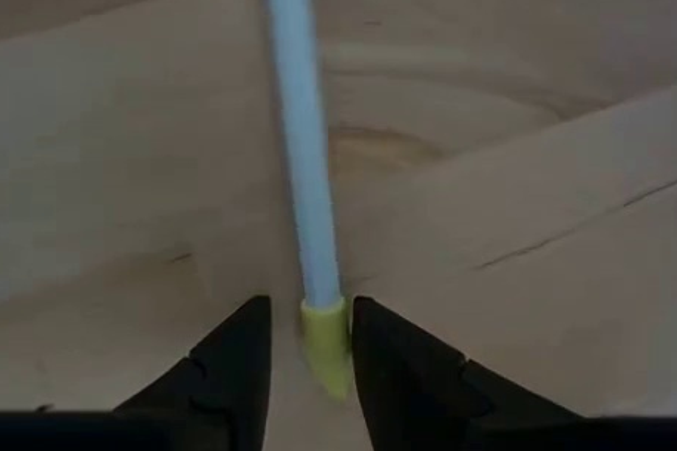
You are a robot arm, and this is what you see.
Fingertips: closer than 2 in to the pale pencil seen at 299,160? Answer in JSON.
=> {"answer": true}
